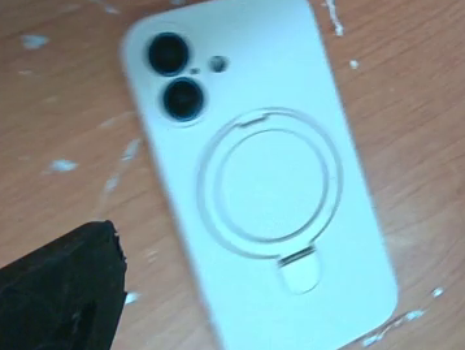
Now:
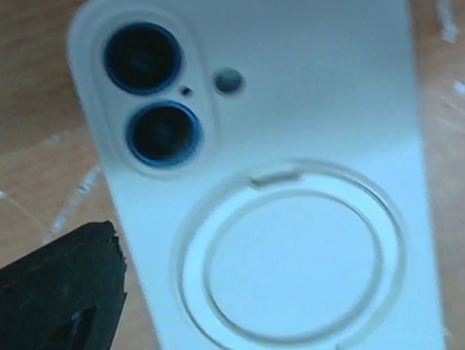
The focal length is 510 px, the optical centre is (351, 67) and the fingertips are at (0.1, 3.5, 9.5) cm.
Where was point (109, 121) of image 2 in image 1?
[150, 94]
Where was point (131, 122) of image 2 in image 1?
[164, 93]
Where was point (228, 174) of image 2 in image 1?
[224, 121]
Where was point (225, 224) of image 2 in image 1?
[226, 155]
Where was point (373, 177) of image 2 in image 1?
[311, 115]
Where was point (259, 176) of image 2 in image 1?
[244, 122]
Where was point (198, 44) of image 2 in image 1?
[200, 43]
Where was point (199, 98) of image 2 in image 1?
[202, 74]
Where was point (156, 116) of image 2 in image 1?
[178, 88]
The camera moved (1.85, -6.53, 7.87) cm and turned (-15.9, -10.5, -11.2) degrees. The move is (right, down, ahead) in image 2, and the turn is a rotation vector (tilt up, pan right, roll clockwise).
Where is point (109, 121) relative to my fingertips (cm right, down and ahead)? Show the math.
Match in image 1: (150, 94)
Lens distortion: small
Corrected for the turn = (150, 94) rotated by (15.9, 10.5, 11.2) degrees = (259, -77)
Disparity in y = -77 − 121 = -198 px
Pixels from centre = -77 − 67 = -144 px
Depth = (focal length × move down − pixels from centre × move ahead) ÷ disparity = (510 × (-6.53) − (-144) × 7.87) ÷ (-198) = (-3330.3 − (-1133.28)) ÷ (-198) = -2197.02 ÷ (-198) = 11.1 cm
Right of the camera = (x − centre x) × depth ÷ focal length = (109 − 351) × 11.1 ÷ 510 = -5.3 cm
Down from the camera = (y − centre y) × depth ÷ focal length = (121 − 67) × 11.1 ÷ 510 = 1.2 cm
From the fingertips = (right, down, depth) − fingertips = (-5.3, 1.2, 11.1) − (0.1, 3.5, 9.5) = (-5.4, -2.3, 1.6) cm
Between the fingers? no
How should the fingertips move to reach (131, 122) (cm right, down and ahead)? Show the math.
Match in image 1: (164, 93)
Lens distortion: small
Corrected for the turn = (164, 93) rotated by (15.9, 10.5, 11.2) degrees = (272, -76)
Disparity in y = -76 − 122 = -198 px
Pixels from centre = -76 − 67 = -143 px
Depth = (focal length × move down − pixels from centre × move ahead) ÷ disparity = (510 × (-6.53) − (-143) × 7.87) ÷ (-198) = (-3330.3 − (-1125.41)) ÷ (-198) = -2204.89 ÷ (-198) = 11.1 cm
Right of the camera = (x − centre x) × depth ÷ focal length = (131 − 351) × 11.1 ÷ 510 = -4.8 cm
Down from the camera = (y − centre y) × depth ÷ focal length = (122 − 67) × 11.1 ÷ 510 = 1.2 cm
From the fingertips = (right, down, depth) − fingertips = (-4.8, 1.2, 11.1) − (0.1, 3.5, 9.5) = (-4.9, -2.3, 1.6) cm
Between the fingers? no
